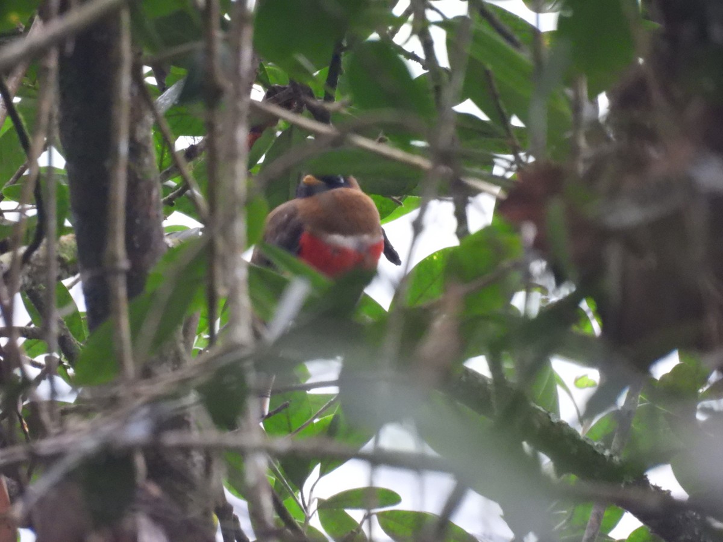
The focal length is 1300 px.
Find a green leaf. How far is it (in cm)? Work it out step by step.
Position in the image: (149, 313)
Edges: (82, 383), (205, 250)
Size in the image = √((205 - 82)² + (383 - 250)²) = 181 px
Real size ≈ 12.5 cm
Depth = focal length · real size / size in the image = 1300 · 12.5 / 181 = 89.8 cm
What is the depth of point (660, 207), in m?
0.834
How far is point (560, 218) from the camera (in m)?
0.840
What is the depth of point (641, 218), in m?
0.837
